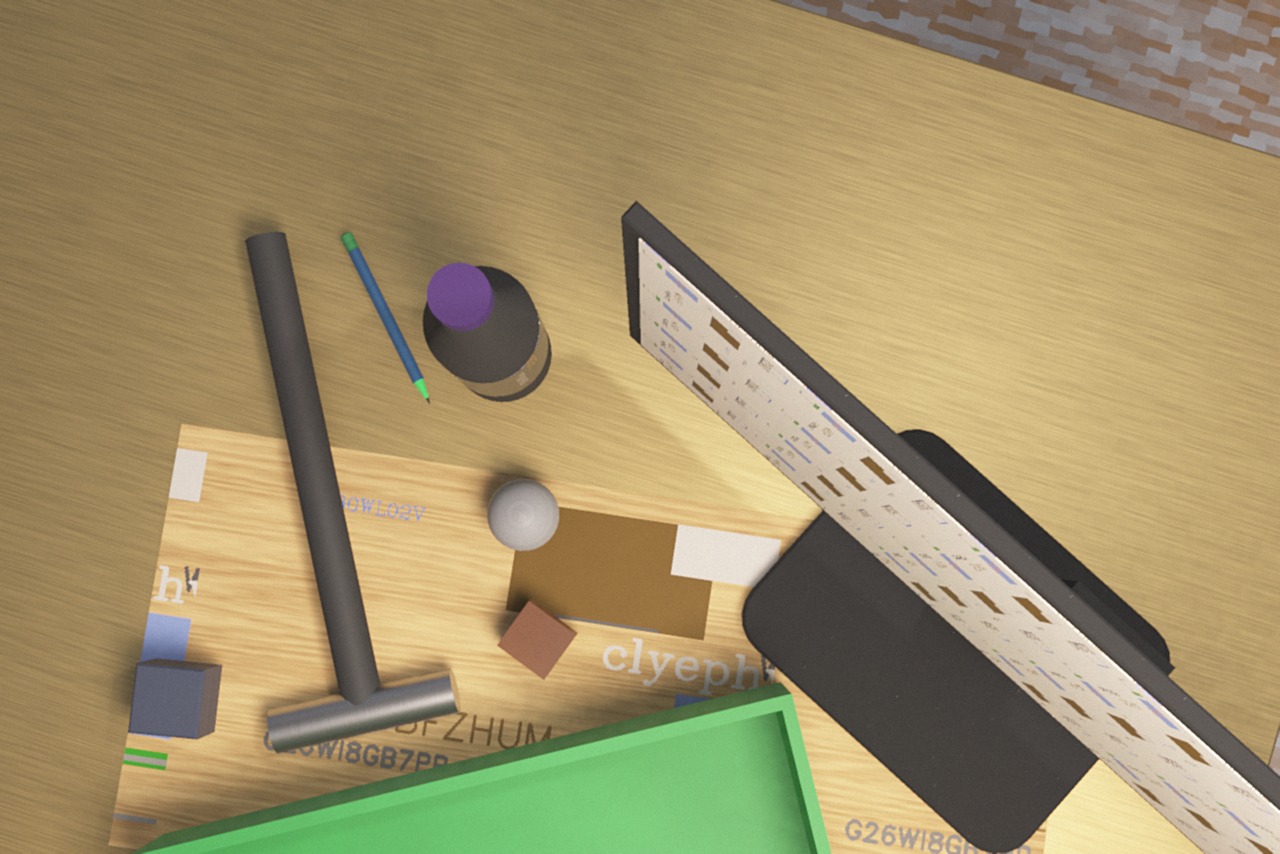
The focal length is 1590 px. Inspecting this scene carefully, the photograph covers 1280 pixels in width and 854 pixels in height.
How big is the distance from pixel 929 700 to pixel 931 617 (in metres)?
0.049

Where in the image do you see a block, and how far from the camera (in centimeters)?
(537, 639), 93.1 centimeters

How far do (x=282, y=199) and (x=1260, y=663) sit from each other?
658 millimetres

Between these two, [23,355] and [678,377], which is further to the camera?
[23,355]

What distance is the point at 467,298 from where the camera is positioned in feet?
2.435

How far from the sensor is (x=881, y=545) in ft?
2.590

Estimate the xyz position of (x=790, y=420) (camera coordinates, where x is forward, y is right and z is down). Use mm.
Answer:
(659, 62, -3)

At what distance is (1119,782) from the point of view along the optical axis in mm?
952

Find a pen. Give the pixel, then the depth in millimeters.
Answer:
(384, 313), 967 millimeters

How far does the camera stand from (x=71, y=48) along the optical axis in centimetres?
98.8

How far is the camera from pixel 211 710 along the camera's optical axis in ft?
3.091

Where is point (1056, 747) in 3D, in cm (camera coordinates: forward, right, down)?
(94.4, 24.7, 19.0)

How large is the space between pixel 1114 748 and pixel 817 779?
23.6 centimetres

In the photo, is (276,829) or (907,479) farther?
(276,829)

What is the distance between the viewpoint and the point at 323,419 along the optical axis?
95.4cm

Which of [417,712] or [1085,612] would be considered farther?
[417,712]

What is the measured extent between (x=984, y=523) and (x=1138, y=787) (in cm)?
34.4

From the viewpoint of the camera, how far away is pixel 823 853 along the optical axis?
876 mm

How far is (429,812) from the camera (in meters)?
0.949
